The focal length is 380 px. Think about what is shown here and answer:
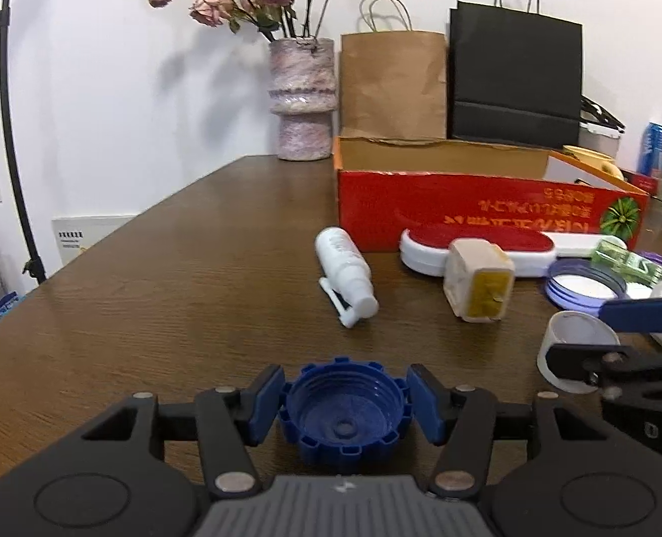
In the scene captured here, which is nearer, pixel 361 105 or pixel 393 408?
pixel 393 408

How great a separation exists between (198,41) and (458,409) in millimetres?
901

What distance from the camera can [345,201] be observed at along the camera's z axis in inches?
11.56

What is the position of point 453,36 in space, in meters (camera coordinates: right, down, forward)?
(0.215, -0.420, 0.556)

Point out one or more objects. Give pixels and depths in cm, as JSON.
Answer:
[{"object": "red lint brush", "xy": [429, 237], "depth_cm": 27.3}, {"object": "white spray bottle", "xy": [345, 278], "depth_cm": 23.4}, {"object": "cream plug cube", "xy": [477, 278], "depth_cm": 20.6}, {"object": "brown paper bag", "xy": [393, 85], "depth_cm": 64.2}, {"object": "wooden table", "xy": [157, 307], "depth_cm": 24.8}, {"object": "red open box", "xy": [490, 206], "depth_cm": 29.3}]

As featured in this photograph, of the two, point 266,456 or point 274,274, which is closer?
point 266,456

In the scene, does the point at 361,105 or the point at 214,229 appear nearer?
the point at 214,229

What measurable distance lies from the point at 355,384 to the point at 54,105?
1.213 meters

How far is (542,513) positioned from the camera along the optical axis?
0.143 ft

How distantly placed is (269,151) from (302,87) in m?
0.219

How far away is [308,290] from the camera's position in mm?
263

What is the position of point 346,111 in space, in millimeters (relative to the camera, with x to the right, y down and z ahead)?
(28, -310, 695)

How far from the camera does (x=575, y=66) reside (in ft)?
1.662

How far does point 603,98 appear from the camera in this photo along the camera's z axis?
1.986ft

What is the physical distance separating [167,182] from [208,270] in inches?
27.84

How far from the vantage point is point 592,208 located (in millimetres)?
290

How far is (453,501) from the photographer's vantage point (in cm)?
5.3

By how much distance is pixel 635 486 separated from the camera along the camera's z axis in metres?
0.042
